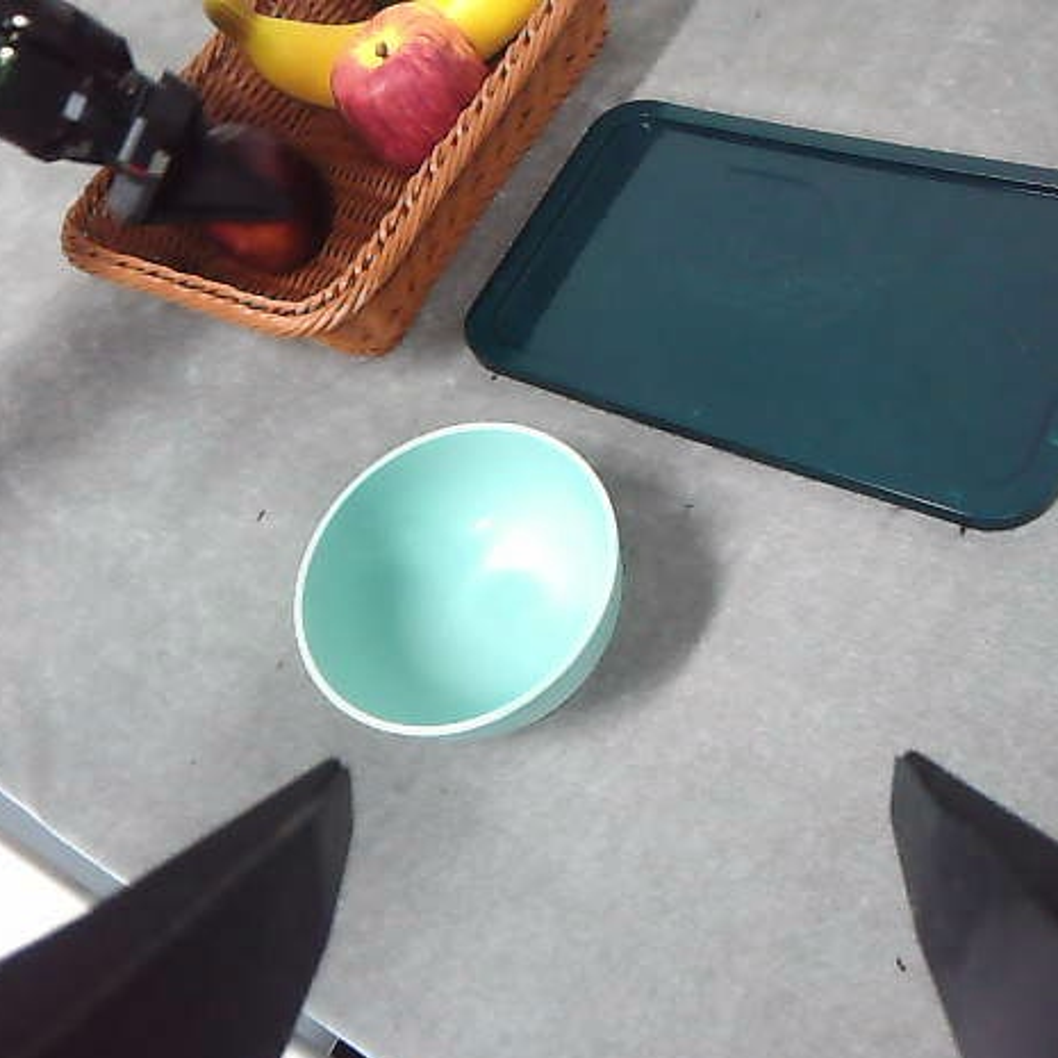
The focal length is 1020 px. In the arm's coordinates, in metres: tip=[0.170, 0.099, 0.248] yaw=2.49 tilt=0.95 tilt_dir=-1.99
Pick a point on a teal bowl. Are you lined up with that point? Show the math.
Teal bowl: at (458, 590)
Spot straight below the gripper: (851, 1017)
Error right in the picture ≈ -0.132 m
Error up in the picture ≈ 0.153 m
Picture right, in the arm's axes = (cos(yaw), sin(yaw)) = (cos(2.49), sin(2.49)) = (-0.795, 0.606)
Picture up, in the arm's axes = (-sin(yaw), cos(yaw)) = (-0.606, -0.795)
Move = error right × picture right + error up × picture up = -0.132 × (-0.795, 0.606) + 0.153 × (-0.606, -0.795) = (0.012, -0.202) m
New position = tip + move = (0.170, 0.099) + (0.012, -0.202) = (0.182, -0.103) m
Length of the move = √(0.012² + (-0.202)²) = 0.202 m
Lined up (within 0.02 m)? 0.202 ≥ 0.02, so no
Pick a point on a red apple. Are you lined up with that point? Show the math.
Red apple: at (408, 73)
Spot straight below the gripper: (851, 1017)
Error right in the picture ≈ -0.145 m
Error up in the picture ≈ 0.383 m
Picture right, in the arm's axes = (cos(yaw), sin(yaw)) = (cos(2.49), sin(2.49)) = (-0.795, 0.606)
Picture up, in the arm's axes = (-sin(yaw), cos(yaw)) = (-0.606, -0.795)
Move = error right × picture right + error up × picture up = -0.145 × (-0.795, 0.606) + 0.383 × (-0.606, -0.795) = (-0.117, -0.392) m
New position = tip + move = (0.170, 0.099) + (-0.117, -0.392) = (0.053, -0.293) m
Length of the move = √((-0.117)² + (-0.392)²) = 0.409 m
Lined up (within 0.02 m)? 0.409 ≥ 0.02, so no
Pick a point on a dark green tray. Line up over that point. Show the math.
Dark green tray: at (893, 324)
Spot straight below the gripper: (851, 1017)
Error right in the picture ≈ 0.047 m
Error up in the picture ≈ 0.253 m
Picture right, in the arm's axes = (cos(yaw), sin(yaw)) = (cos(2.49), sin(2.49)) = (-0.795, 0.606)
Picture up, in the arm's axes = (-sin(yaw), cos(yaw)) = (-0.606, -0.795)
Move = error right × picture right + error up × picture up = 0.047 × (-0.795, 0.606) + 0.253 × (-0.606, -0.795) = (-0.191, -0.173) m
New position = tip + move = (0.170, 0.099) + (-0.191, -0.173) = (-0.021, -0.074) m
Length of the move = √((-0.191)² + (-0.173)²) = 0.258 m
Lined up before the move (within 0.02 m)? 0.258 ≥ 0.02, so no
